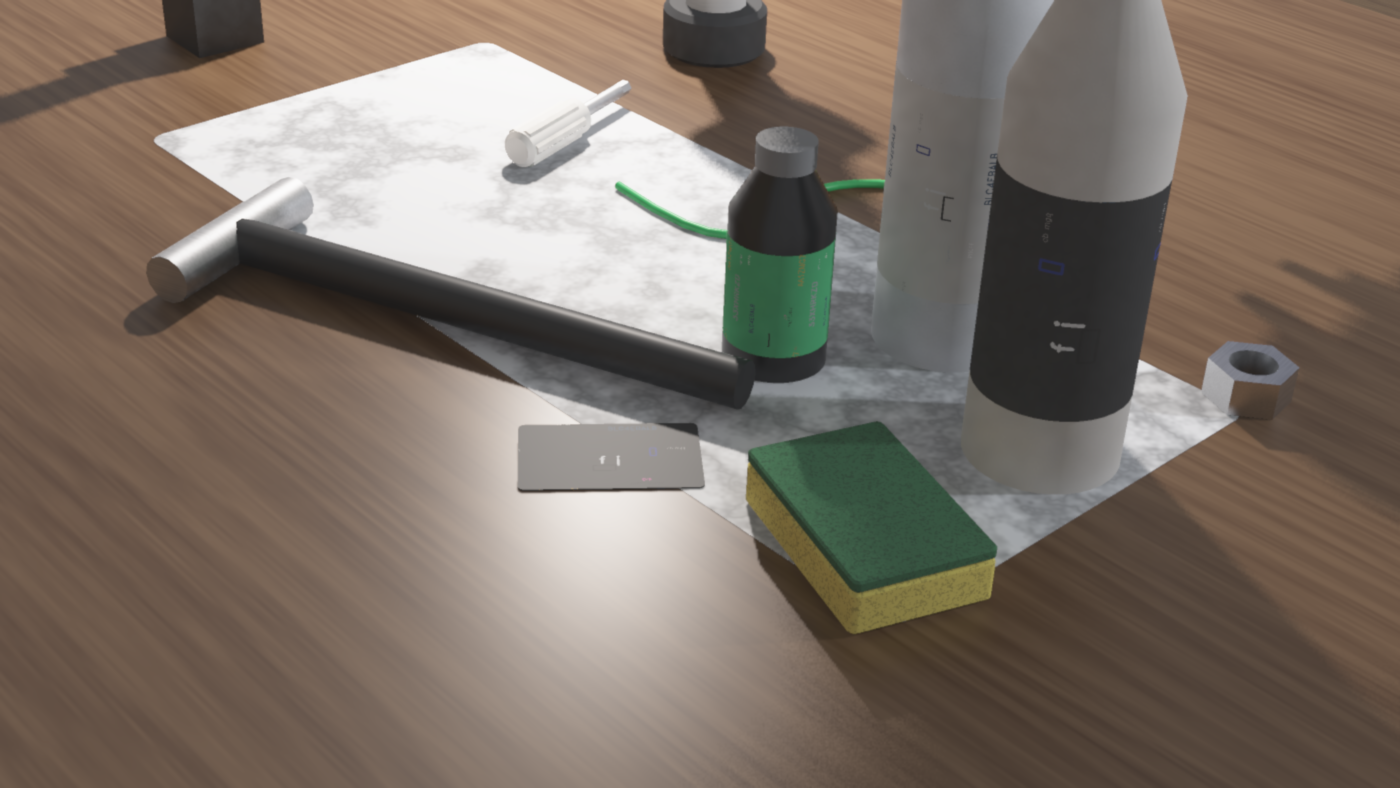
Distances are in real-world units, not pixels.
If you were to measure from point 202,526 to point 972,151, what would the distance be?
0.394 meters

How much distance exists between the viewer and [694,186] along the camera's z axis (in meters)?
1.135

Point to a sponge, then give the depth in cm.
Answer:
(869, 526), 80.0 cm

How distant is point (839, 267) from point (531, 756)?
1.383ft

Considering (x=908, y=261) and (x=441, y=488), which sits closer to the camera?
(x=441, y=488)

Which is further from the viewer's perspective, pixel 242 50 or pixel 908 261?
pixel 242 50

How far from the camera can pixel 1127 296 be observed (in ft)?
2.706

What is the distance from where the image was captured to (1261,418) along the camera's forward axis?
3.068ft

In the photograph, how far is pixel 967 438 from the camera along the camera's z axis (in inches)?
35.17

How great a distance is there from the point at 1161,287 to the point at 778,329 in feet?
0.813

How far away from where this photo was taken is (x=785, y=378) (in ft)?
3.108

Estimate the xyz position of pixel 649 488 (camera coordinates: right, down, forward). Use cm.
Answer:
(-2.3, 4.3, 86.7)

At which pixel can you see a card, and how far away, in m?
[609,456], 0.887 m

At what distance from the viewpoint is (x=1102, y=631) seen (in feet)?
2.595

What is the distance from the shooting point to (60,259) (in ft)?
3.388

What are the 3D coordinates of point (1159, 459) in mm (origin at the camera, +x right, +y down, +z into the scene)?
(219, 31, 902)

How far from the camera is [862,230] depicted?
1.094 m

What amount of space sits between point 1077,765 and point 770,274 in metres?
0.299

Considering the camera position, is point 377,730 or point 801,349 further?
point 801,349
